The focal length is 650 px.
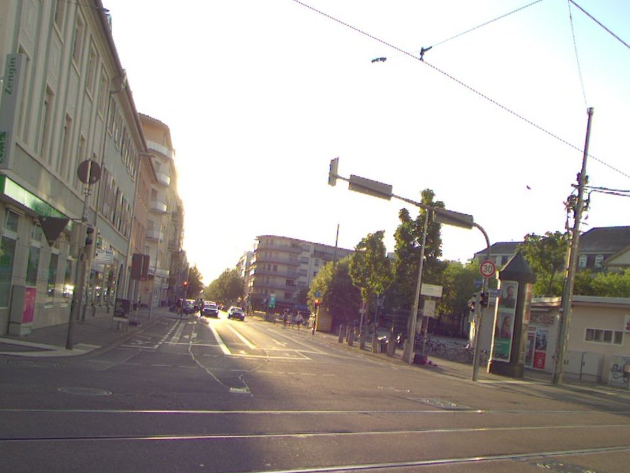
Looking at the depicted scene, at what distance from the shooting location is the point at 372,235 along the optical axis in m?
42.2

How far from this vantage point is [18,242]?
17.4 meters

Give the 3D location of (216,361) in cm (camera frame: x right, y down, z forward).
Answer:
(-295, 361, 1910)

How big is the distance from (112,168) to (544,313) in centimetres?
2519

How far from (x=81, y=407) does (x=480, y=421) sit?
7.17 metres

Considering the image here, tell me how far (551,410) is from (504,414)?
2.89 m

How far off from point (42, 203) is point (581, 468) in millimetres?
15091

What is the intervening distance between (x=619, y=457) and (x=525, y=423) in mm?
2782

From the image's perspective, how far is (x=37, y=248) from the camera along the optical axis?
19705 mm

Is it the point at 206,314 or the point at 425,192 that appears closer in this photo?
the point at 425,192

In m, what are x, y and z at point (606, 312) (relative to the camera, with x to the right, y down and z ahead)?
(14.17, 3.61, 31.81)

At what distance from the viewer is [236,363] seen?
19.1 meters

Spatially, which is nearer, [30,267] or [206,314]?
[30,267]

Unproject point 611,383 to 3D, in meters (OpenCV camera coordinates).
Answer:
(13.93, 6.64, 30.33)

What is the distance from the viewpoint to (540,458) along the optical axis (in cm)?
888

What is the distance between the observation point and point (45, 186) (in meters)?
20.1

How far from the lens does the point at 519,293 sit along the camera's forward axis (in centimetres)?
2829

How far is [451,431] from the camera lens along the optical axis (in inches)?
403

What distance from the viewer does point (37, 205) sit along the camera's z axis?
17.5 meters

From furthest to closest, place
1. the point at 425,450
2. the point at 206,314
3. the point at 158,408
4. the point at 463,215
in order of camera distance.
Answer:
the point at 206,314
the point at 463,215
the point at 158,408
the point at 425,450

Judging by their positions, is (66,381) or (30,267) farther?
(30,267)

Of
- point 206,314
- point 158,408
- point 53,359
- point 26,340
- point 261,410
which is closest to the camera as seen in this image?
point 158,408

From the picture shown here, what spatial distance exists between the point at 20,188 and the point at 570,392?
18.9 meters
